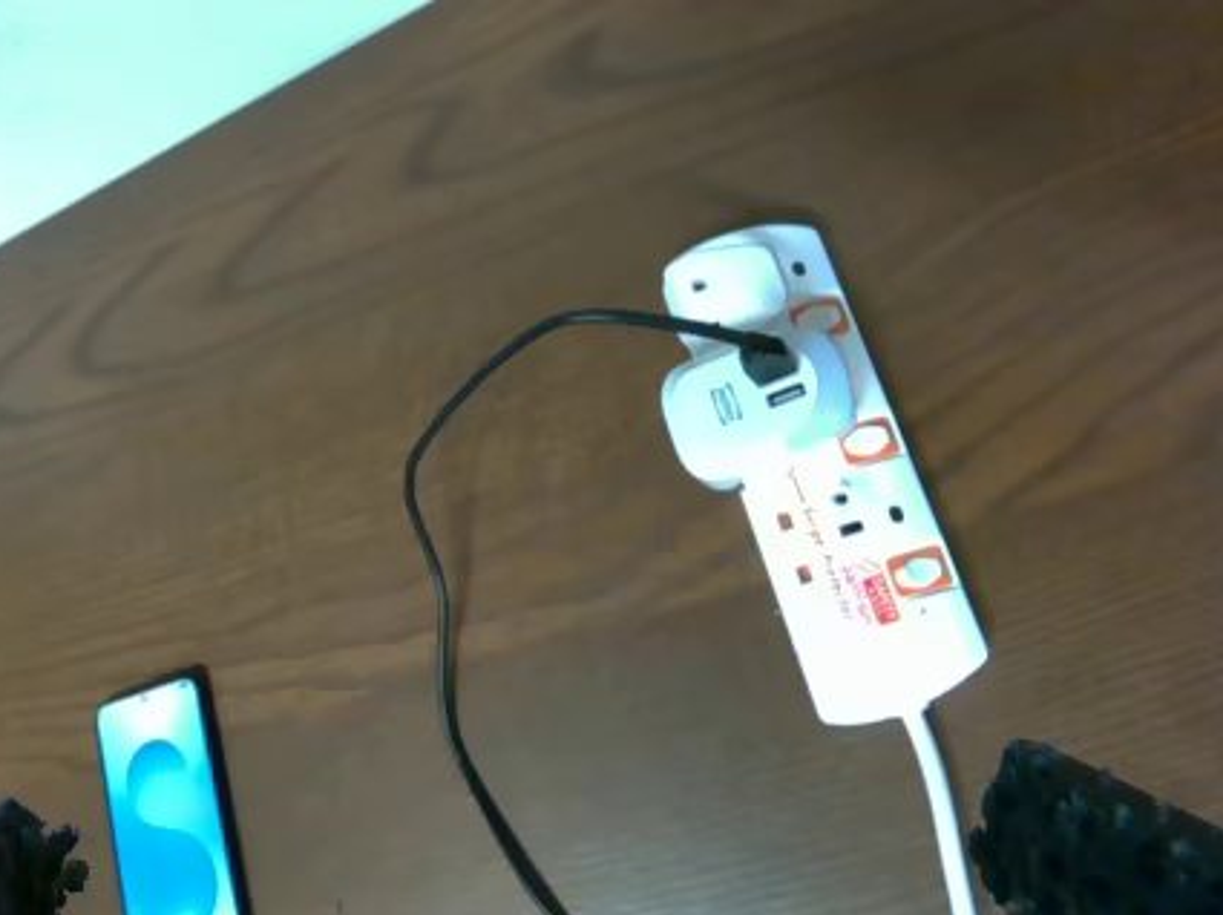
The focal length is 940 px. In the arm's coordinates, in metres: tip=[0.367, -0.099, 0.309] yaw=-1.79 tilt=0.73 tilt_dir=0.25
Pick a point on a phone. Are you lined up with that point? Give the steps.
Phone: at (159, 735)
Spot straight below the gripper: (775, 750)
Error right in the picture ≈ -0.314 m
Error up in the picture ≈ 0.002 m
Picture right, in the arm's axes = (cos(yaw), sin(yaw)) = (cos(-1.79), sin(-1.79)) = (-0.217, -0.976)
Picture up, in the arm's axes = (-sin(yaw), cos(yaw)) = (0.976, -0.217)
Move = error right * picture right + error up * picture up = -0.314 * (-0.217, -0.976) + 0.002 * (0.976, -0.217) = (0.070, 0.306) m
New position = tip + move = (0.367, -0.099) + (0.070, 0.306) = (0.437, 0.207) m
Distance to move = sqrt(0.070^2 + 0.306^2) = 0.314 m
Lined up (within 0.02 m)? 0.314 >= 0.02, so no
